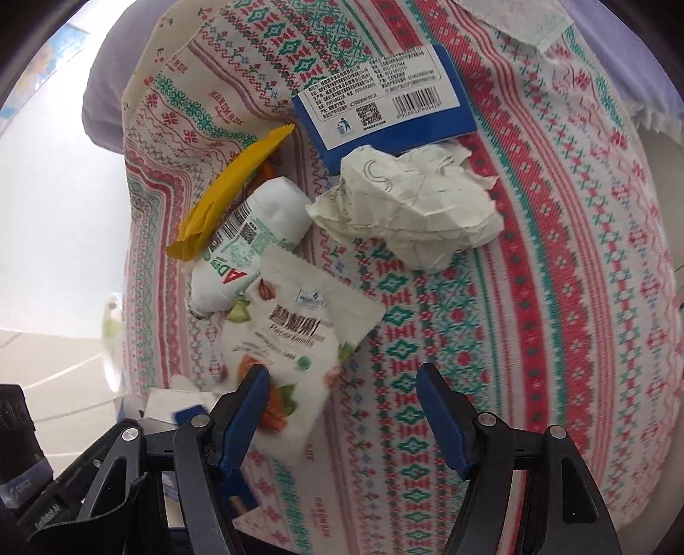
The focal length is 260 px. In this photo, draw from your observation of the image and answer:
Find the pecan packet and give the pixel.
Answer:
[295,342]

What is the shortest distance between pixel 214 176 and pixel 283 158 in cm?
8.5

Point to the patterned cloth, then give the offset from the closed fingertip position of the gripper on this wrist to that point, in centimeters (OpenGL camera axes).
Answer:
(535, 299), offset (9.4, 3.6, 2.3)

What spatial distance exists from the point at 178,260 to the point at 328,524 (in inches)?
10.54

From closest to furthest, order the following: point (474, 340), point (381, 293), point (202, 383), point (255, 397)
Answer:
point (255, 397) < point (474, 340) < point (381, 293) < point (202, 383)

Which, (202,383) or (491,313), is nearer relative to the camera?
(491,313)

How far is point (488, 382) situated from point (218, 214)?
0.615 ft

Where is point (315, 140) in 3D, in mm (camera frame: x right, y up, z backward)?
(-16, 89, -129)

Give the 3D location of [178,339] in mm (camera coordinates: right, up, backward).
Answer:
(-156, -39, -212)

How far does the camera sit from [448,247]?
4.00 inches

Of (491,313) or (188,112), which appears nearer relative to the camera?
(491,313)

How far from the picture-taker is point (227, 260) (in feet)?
0.519

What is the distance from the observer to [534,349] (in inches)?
4.08

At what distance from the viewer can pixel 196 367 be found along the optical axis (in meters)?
0.195

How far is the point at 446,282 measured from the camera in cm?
12.7

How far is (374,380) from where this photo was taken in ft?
0.443

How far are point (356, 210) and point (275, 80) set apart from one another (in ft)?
0.402

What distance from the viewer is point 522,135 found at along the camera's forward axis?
0.111 m

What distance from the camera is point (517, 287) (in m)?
0.111
